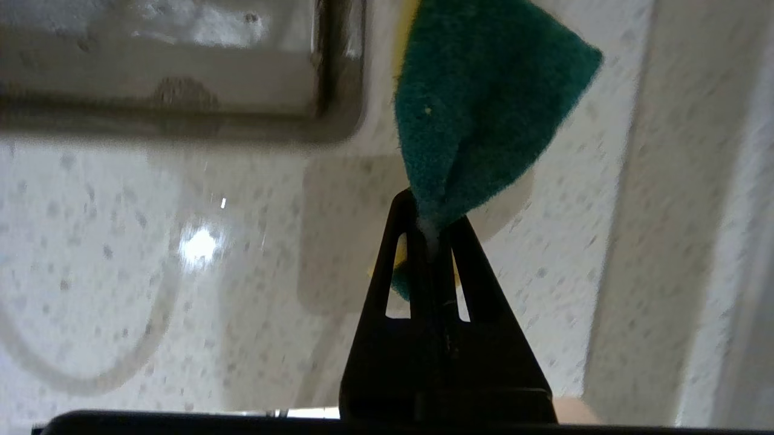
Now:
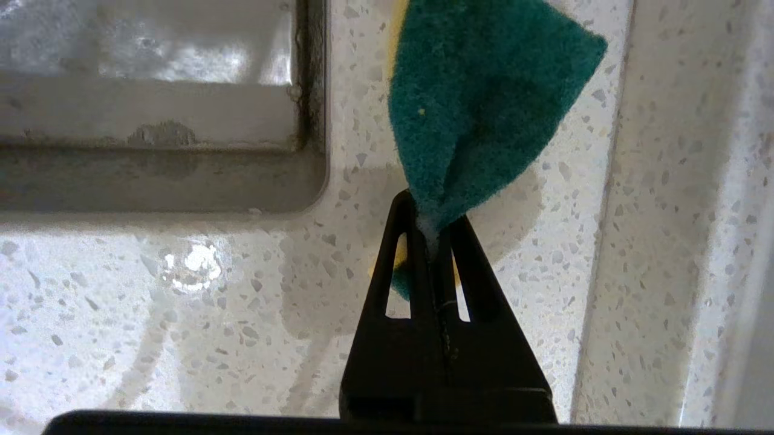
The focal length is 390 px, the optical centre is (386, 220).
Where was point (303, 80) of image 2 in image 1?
[324, 45]
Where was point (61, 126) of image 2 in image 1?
[81, 84]
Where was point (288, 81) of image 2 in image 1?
[310, 47]
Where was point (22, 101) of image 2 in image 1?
[43, 57]
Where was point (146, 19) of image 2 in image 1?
out of view
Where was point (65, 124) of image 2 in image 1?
[84, 81]
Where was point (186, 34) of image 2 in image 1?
out of view
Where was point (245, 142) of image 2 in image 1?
[264, 107]
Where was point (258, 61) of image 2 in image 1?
[280, 25]
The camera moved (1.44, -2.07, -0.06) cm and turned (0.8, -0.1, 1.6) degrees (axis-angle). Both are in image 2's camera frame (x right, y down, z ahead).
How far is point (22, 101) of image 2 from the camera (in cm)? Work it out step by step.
Match in image 1: (43, 57)
Lens distortion: small
With the camera's turn undone = (43, 57) rotated by (-0.8, 0.1, -1.6) degrees = (42, 73)
Disparity in y = 73 - 101 = -28 px
Pixels from centre = 73 - 220 = -147 px
Depth = (focal length * move down - pixels from centre * move ahead) / disparity = (390 * (-2.07) - (-147) * (-0.06)) / (-28) = (-807.3 - 8.82) / (-28) = -816.12 / (-28) = 29.1 cm
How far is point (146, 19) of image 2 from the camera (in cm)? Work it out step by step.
Match in image 1: out of view, so can't triangulate
Depth by eye ≈ 29.2 cm
